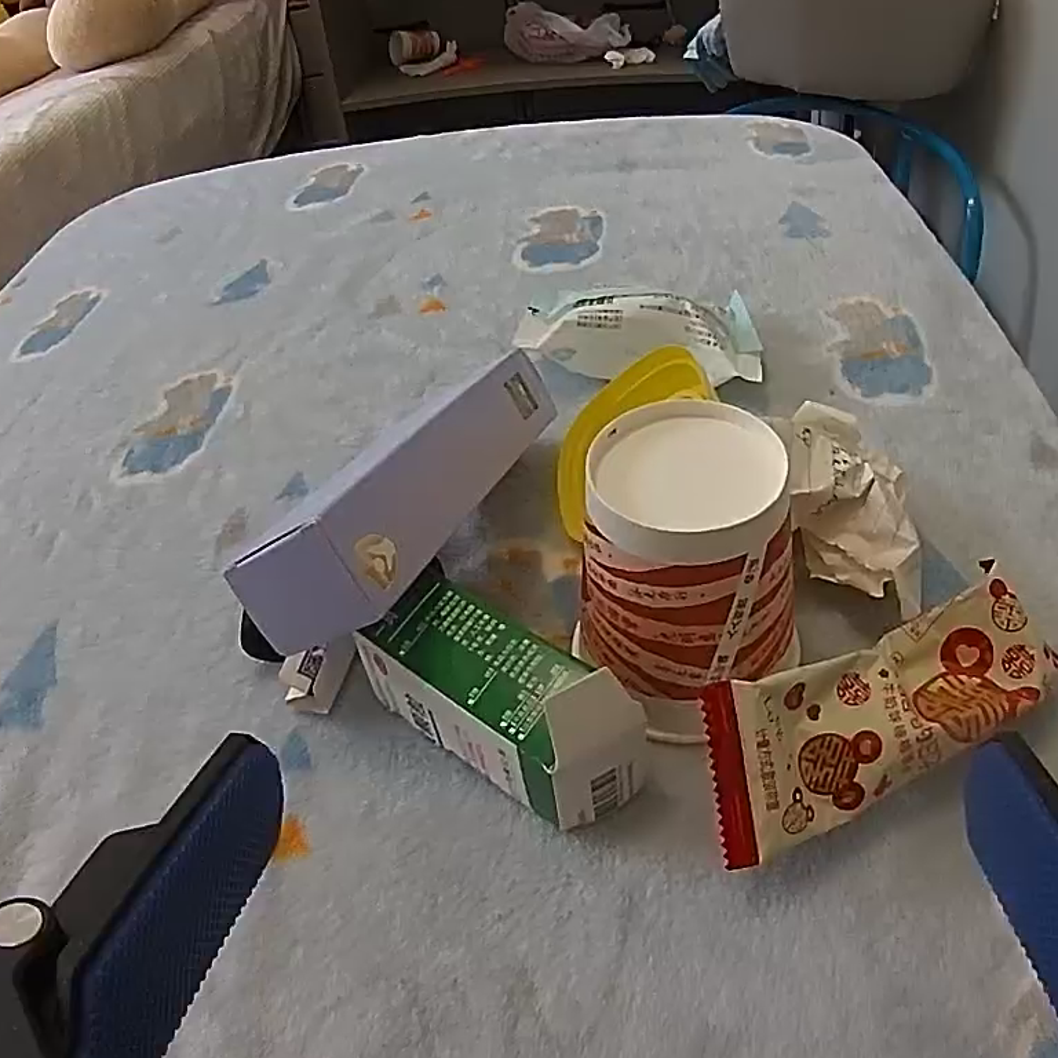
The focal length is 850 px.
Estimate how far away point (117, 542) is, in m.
0.320
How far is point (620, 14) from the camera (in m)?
1.379
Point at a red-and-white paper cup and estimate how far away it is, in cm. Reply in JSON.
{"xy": [690, 537], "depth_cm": 20.1}
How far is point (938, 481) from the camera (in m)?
0.325
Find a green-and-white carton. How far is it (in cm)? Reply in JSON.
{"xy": [553, 730], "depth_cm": 20.3}
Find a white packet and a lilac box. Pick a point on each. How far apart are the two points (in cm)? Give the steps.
White packet: at (591, 332), depth ≈ 35.9 cm
Lilac box: at (354, 543), depth ≈ 20.9 cm
Offset in the image plane ≈ 10.4 cm
Depth offset = 35.9 - 20.9 = 15.0 cm
Distance = sqrt(offset in the image plane^2 + depth offset^2) = sqrt(10.4^2 + 15.0^2) = 18.3 cm
